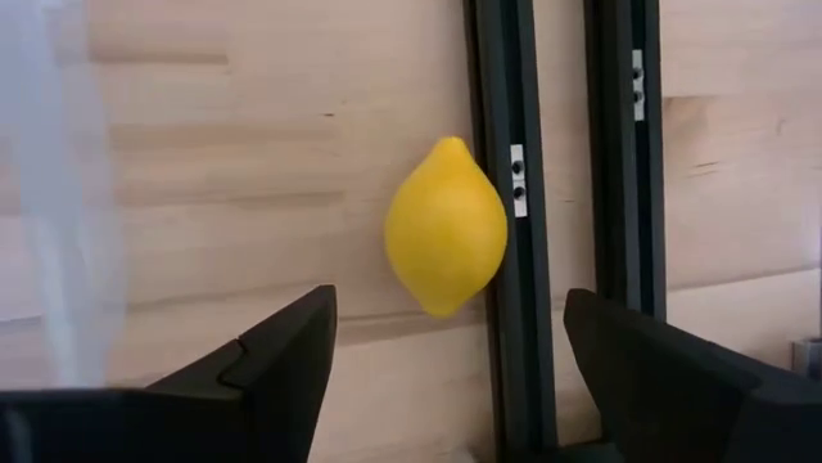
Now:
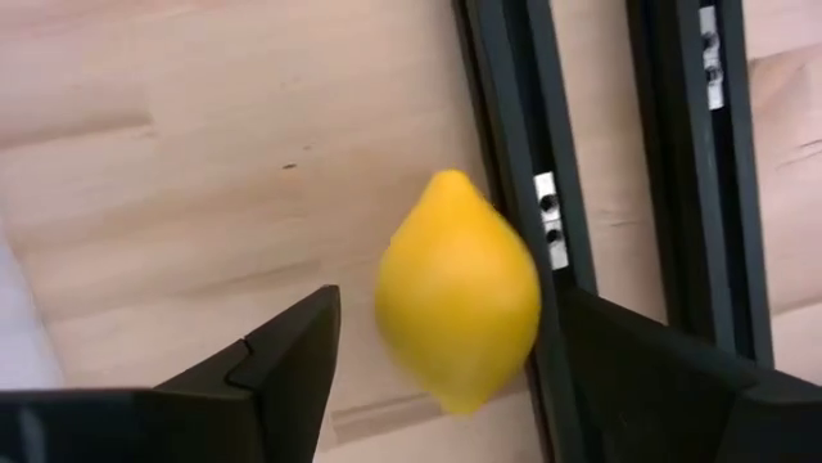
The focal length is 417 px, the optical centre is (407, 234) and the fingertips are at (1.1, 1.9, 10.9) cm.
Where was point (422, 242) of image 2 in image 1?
[426, 188]
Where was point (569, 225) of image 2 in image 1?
[530, 190]
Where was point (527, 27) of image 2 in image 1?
[517, 48]
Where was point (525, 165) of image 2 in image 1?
[505, 141]
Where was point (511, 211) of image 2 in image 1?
[491, 172]
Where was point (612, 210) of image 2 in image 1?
[563, 190]
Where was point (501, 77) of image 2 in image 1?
[495, 75]
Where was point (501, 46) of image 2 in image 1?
[497, 54]
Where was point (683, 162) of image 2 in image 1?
[615, 158]
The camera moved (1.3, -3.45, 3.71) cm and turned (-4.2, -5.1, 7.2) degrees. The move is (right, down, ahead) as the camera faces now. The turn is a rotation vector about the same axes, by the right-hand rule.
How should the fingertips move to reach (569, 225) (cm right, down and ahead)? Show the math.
In image 1: (530, 190)
Lens distortion: small
With the camera's turn undone = (530, 190) rotated by (4.2, 5.1, -7.2) degrees = (564, 139)
Shift in y = 139 - 225 = -86 px
Pixels from centre = 139 - 234 = -95 px
Depth = (focal length · move down - pixels from centre · move ahead) / shift = (417 · (-3.45) - (-95) · 3.71) / (-86) = (-1438.65 - (-352.45)) / (-86) = -1086.2 / (-86) = 12.6 cm
Right of the camera = (x - centre x) · depth / focal length = (569 - 407) · 12.6 / 417 = 4.9 cm
Down from the camera = (y - centre y) · depth / focal length = (225 - 234) · 12.6 / 417 = -0.3 cm
Offset = (right, down, depth) - fingertips = (4.9, -0.3, 12.6) - (1.1, 1.9, 10.9) = (3.8, -2.2, 1.7) cm
If I closed now, would that point be between the fingertips? no
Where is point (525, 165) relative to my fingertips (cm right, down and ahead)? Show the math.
In image 1: (505, 141)
Lens distortion: small
With the camera's turn undone = (505, 141) rotated by (4.2, 5.1, -7.2) degrees = (532, 91)
Shift in y = 91 - 165 = -74 px
Pixels from centre = 91 - 234 = -143 px
Depth = (focal length · move down - pixels from centre · move ahead) / shift = (417 · (-3.45) - (-143) · 3.71) / (-74) = (-1438.65 - (-530.53)) / (-74) = -908.12 / (-74) = 12.3 cm
Right of the camera = (x - centre x) · depth / focal length = (525 - 407) · 12.3 / 417 = 3.5 cm
Down from the camera = (y - centre y) · depth / focal length = (165 - 234) · 12.3 / 417 = -2.0 cm
Offset = (right, down, depth) - fingertips = (3.5, -2.0, 12.3) - (1.1, 1.9, 10.9) = (2.4, -3.9, 1.4) cm
If I closed now, would that point be between the fingertips? no
